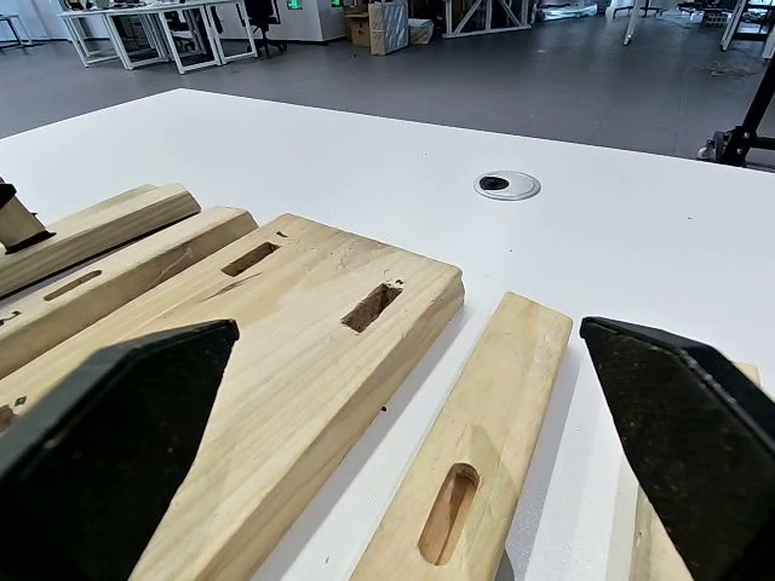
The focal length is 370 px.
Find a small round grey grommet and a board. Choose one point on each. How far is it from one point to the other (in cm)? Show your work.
Small round grey grommet: pixel (504, 184), depth ≈ 33.1 cm
Board: pixel (445, 525), depth ≈ 11.2 cm
Difference across the image ≈ 19.4 cm
Depth difference = 33.1 − 11.2 = 21.9 cm
Straight-line distance = √(difference across the image² + depth difference²) = √(19.4² + 21.9²) = 29.3 cm
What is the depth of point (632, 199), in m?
0.30
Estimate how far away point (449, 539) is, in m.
0.11
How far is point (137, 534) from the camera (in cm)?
6.3
